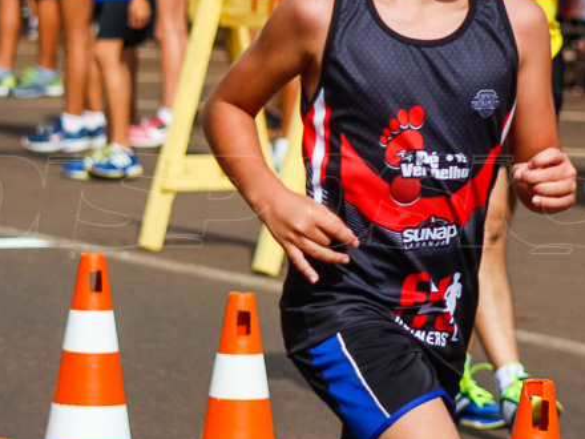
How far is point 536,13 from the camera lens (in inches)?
300

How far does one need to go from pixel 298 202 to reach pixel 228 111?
607mm

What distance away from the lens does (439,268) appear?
7.36 meters

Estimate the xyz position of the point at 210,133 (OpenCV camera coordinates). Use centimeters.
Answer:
(-18, -19, 759)

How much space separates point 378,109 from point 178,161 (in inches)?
377

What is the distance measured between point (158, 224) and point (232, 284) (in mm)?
1375

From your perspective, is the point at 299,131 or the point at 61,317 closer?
the point at 61,317

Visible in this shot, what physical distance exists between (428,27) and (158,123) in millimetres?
16428

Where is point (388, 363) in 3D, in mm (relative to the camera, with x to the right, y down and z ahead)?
(195, 291, 7095)

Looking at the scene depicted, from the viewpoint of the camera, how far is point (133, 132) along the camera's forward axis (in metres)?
23.6

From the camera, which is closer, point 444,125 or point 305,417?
point 444,125

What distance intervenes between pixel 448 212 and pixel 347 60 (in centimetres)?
39

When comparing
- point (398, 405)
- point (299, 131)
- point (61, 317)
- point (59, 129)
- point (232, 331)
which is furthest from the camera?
point (59, 129)

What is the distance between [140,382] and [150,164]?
32.4ft

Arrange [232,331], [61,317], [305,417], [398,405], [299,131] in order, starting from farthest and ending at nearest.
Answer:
[299,131] > [61,317] > [305,417] > [232,331] > [398,405]

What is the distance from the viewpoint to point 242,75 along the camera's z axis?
7487 millimetres

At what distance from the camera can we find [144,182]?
20261 millimetres

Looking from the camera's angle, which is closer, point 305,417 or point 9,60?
point 305,417

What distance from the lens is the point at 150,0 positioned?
21456mm

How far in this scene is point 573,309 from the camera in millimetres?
15058

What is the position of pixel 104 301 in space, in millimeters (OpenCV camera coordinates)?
(-523, 227, 9770)

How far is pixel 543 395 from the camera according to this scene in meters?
7.53

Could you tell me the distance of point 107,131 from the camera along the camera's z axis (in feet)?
73.7
